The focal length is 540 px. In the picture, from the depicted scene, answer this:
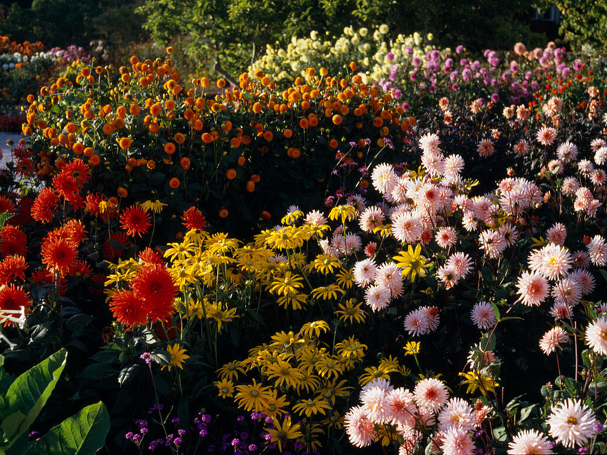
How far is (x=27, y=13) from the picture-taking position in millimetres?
19711

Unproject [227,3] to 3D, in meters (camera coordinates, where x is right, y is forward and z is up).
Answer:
(-1.81, 13.02, 5.36)

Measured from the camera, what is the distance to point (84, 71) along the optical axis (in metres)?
3.83

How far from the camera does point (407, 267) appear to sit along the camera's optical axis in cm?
218

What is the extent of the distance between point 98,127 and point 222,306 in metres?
1.59

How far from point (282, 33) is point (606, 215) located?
10.4 meters

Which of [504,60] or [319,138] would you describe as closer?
[319,138]

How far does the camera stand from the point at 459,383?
215 cm

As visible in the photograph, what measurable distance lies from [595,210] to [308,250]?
1.49 meters

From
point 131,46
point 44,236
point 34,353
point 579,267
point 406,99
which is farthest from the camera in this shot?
point 131,46

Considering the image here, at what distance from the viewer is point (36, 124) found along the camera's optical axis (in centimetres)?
359

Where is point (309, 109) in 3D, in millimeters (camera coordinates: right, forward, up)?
(41, 3955, 857)

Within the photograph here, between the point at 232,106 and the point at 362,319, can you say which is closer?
the point at 362,319

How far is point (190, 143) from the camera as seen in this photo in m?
3.33

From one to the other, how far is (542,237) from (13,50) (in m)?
15.6

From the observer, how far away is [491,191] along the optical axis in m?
3.74

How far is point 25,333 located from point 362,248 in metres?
1.60

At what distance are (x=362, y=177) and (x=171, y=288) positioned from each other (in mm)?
1892

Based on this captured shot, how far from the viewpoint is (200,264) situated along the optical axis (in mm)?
2035

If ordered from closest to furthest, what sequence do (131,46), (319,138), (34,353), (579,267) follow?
1. (34,353)
2. (579,267)
3. (319,138)
4. (131,46)

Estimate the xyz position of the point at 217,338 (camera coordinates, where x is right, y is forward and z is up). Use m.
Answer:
(-0.36, 2.27, -0.46)

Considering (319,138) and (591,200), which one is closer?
(591,200)

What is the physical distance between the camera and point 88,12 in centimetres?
2061
